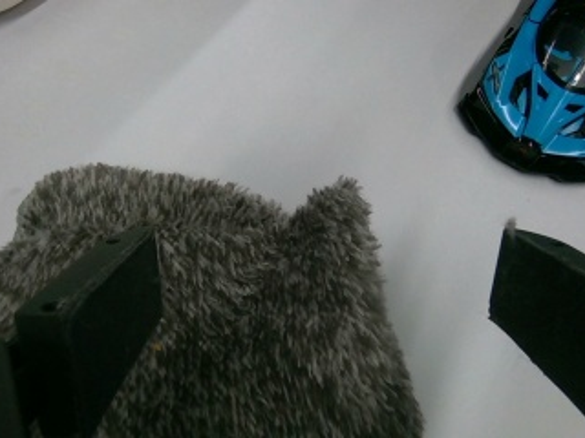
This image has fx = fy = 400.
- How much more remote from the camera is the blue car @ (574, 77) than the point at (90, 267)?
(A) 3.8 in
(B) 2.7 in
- (A) 3.8 in
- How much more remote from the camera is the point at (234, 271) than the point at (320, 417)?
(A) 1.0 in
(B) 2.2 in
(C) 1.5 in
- (A) 1.0 in
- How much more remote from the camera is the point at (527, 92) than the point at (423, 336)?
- 0.9 in.
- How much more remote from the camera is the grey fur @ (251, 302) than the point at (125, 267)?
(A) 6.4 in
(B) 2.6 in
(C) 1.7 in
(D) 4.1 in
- (C) 1.7 in
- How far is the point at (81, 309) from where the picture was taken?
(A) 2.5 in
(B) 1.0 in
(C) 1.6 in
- (A) 2.5 in
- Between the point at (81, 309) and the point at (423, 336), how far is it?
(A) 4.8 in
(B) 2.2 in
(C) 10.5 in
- (A) 4.8 in
